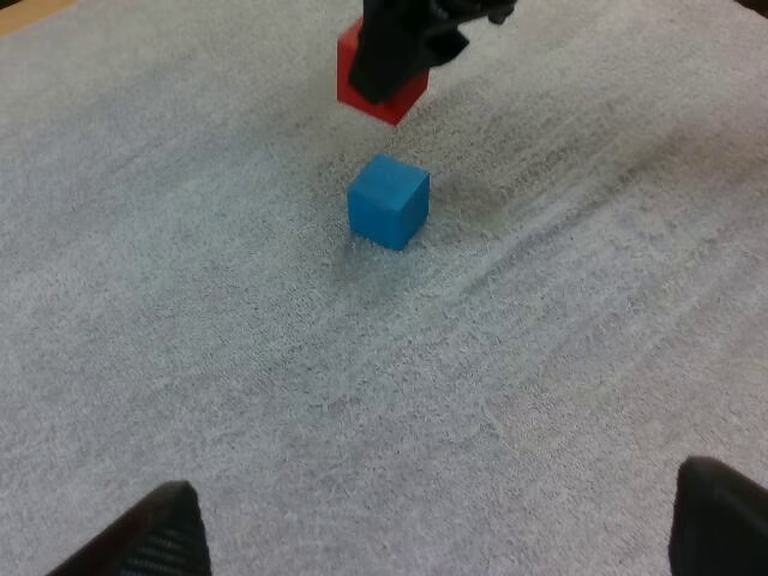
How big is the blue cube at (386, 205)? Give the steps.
Physical size ≈ 5.4 cm
Opposite edges: (372, 239), (404, 163)
Apparent size = √((404 − 372)² + (239 − 163)²) = 82 px
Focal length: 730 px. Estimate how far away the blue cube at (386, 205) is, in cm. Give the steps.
Depth = focal length × physical size / apparent size = 730 × 5.4 / 82 = 48.1 cm
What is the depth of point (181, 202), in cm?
50.3
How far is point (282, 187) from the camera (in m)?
0.51
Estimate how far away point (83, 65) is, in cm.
58.7
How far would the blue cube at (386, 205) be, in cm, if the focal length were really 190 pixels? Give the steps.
Depth = focal length × physical size / apparent size = 190 × 5.4 / 82 = 12.5 cm
